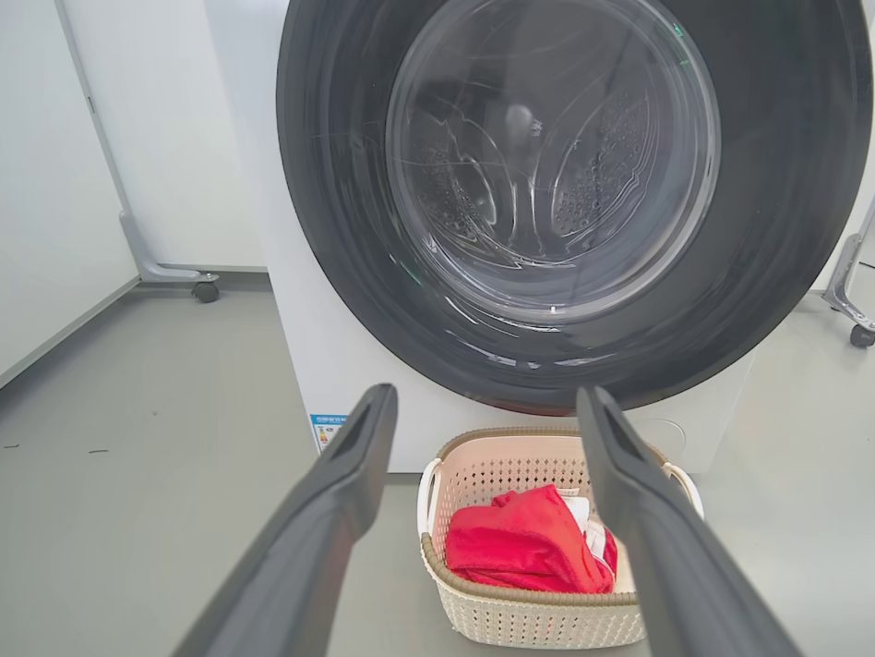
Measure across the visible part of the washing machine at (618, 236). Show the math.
Real size ≈ 53.3 cm
Endpoints: (260, 236), (838, 236)
Size in the image = 838 - 260 = 578 px
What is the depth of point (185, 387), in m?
0.86
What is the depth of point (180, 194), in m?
1.09
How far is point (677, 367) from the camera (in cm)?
44.4
